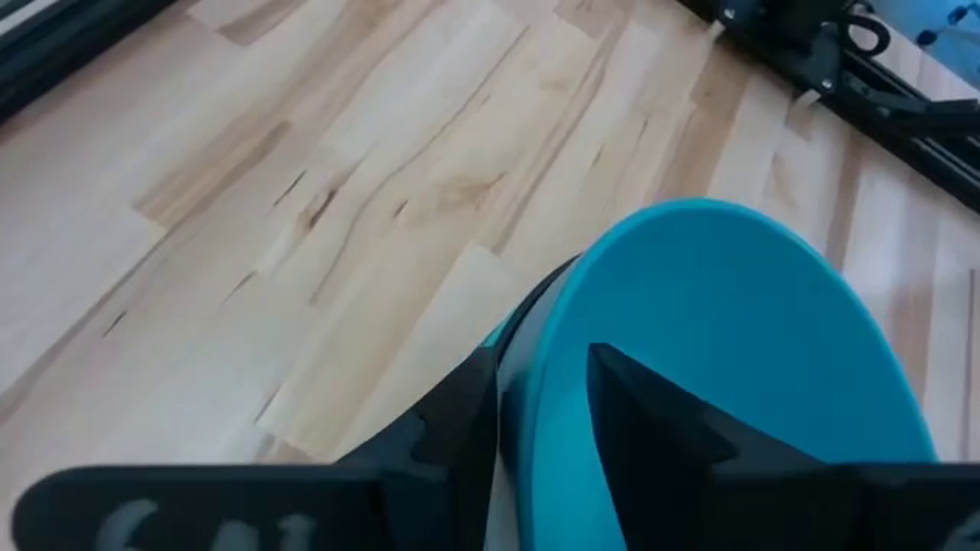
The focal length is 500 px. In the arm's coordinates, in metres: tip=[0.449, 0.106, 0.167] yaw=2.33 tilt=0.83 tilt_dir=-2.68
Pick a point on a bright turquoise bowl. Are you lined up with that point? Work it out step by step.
Bright turquoise bowl: at (735, 352)
Spot straight below the gripper: (541, 367)
Offset right in the image: about 0.090 m
Offset up in the image: about 0.021 m
Image right, in the arm's axes = (cos(yaw), sin(yaw)) = (cos(2.33), sin(2.33)) = (-0.688, 0.725)
Image up, in the arm's axes = (-sin(yaw), cos(yaw)) = (-0.725, -0.688)
Move = offset right * image right + offset up * image up = 0.090 * (-0.688, 0.725) + 0.021 * (-0.725, -0.688) = (-0.077, 0.051) m
Target = tip + move = (0.449, 0.106) + (-0.077, 0.051) = (0.372, 0.157) m
Length of the move = sqrt((-0.077)^2 + 0.051^2) = 0.092 m
Lined up (within 0.02 m)? 0.092 >= 0.02, so no
